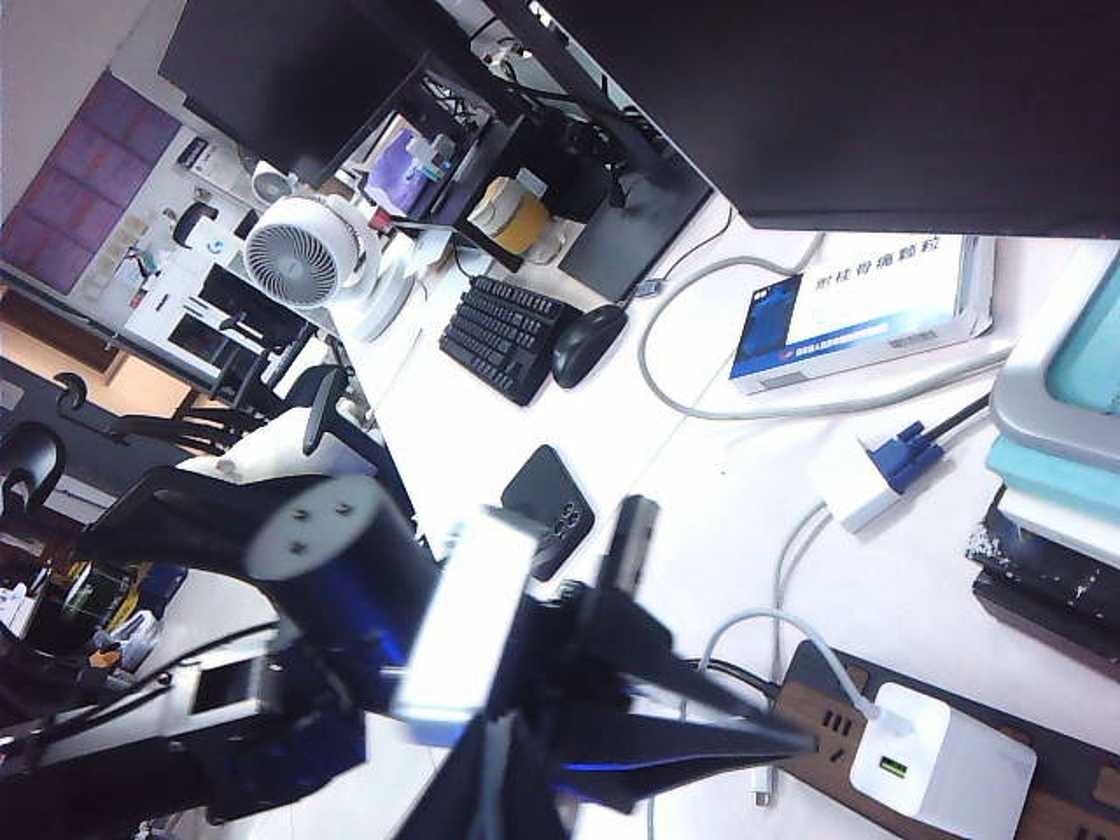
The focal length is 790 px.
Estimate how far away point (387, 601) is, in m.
0.328
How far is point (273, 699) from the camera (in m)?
0.345
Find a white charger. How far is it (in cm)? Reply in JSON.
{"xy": [947, 770], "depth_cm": 30.4}
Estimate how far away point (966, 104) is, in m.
0.245
